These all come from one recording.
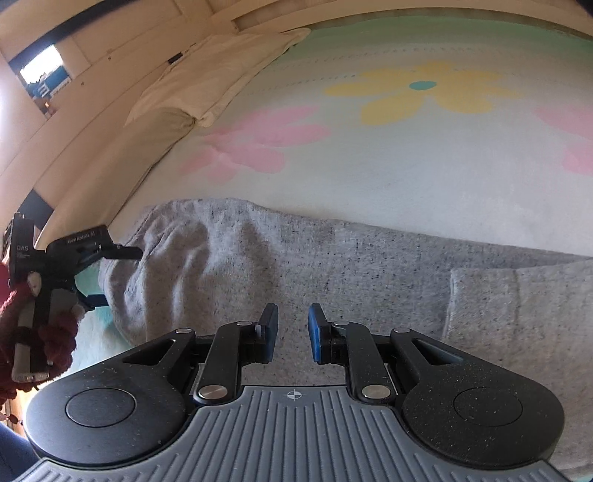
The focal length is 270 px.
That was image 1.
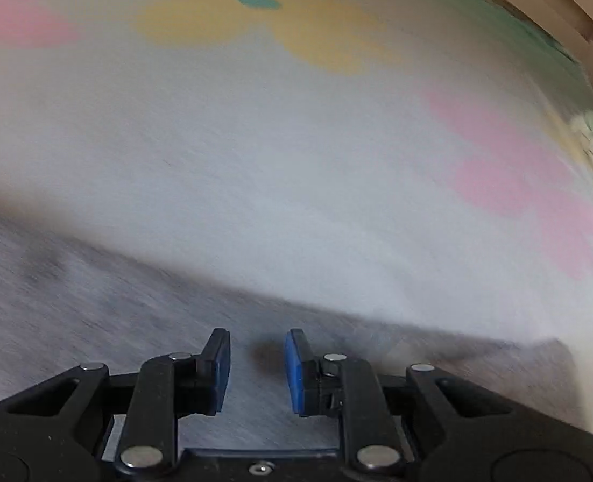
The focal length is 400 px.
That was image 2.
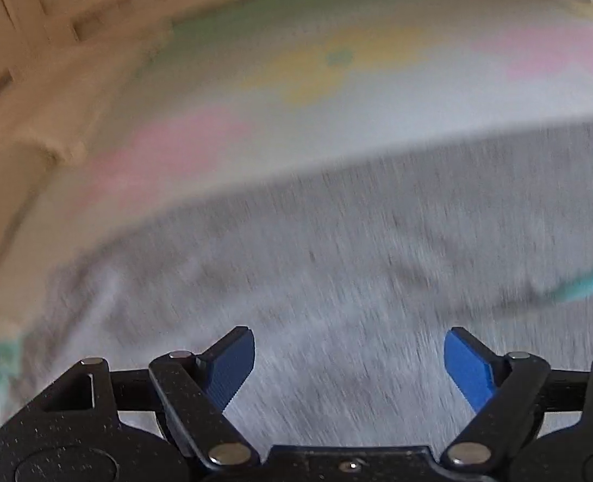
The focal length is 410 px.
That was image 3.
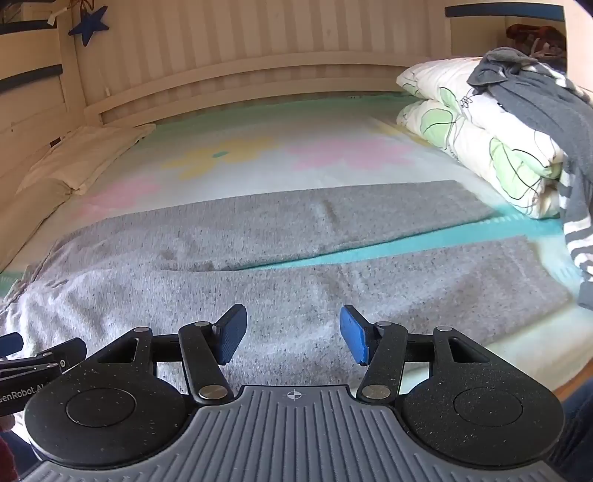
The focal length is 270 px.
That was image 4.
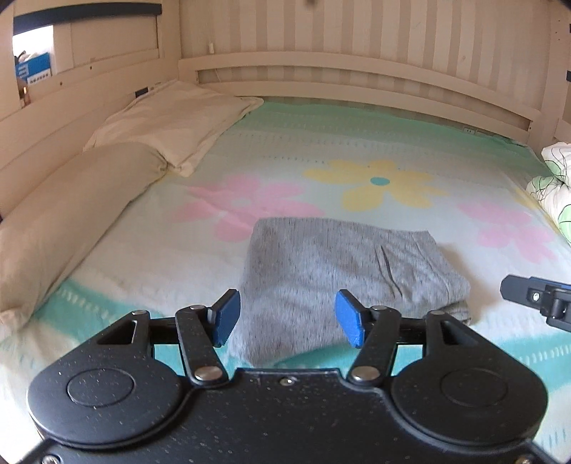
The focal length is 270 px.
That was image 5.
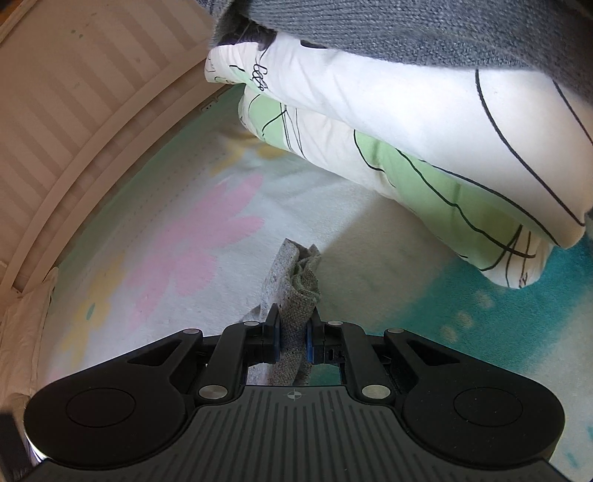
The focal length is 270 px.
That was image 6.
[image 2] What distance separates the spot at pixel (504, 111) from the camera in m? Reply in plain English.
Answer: It's 0.486 meters away.
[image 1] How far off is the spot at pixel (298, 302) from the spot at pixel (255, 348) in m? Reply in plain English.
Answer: My estimate is 0.151 meters.
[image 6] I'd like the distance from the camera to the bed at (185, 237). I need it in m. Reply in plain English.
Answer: It's about 0.437 meters away.
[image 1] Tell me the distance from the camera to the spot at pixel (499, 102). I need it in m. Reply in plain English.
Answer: About 0.316 meters.
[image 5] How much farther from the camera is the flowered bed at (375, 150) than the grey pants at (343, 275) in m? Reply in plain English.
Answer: About 0.366 meters.
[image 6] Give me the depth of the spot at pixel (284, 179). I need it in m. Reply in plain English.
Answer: The depth is 0.376 meters.
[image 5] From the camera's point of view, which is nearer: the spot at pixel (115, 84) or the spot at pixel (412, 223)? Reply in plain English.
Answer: I'd say the spot at pixel (412, 223).
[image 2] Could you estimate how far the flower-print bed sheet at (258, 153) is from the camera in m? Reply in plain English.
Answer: Roughly 0.268 meters.
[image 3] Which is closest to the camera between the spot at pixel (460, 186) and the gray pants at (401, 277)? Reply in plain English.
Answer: Should be the gray pants at (401, 277).
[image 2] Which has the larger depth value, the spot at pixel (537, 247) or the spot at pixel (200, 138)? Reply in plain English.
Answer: I think the spot at pixel (537, 247).
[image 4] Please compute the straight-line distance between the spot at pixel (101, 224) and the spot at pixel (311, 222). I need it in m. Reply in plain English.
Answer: Straight line: 0.393 meters.
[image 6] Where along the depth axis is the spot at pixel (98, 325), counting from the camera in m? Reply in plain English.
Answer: It's roughly 0.456 meters from the lens.
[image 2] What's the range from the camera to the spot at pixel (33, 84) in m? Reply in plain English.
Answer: That's 0.224 meters.
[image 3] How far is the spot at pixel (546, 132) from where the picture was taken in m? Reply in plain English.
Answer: I'd say 0.308 meters.
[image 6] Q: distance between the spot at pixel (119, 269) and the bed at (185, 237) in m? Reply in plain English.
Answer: That's roughly 0.241 meters.
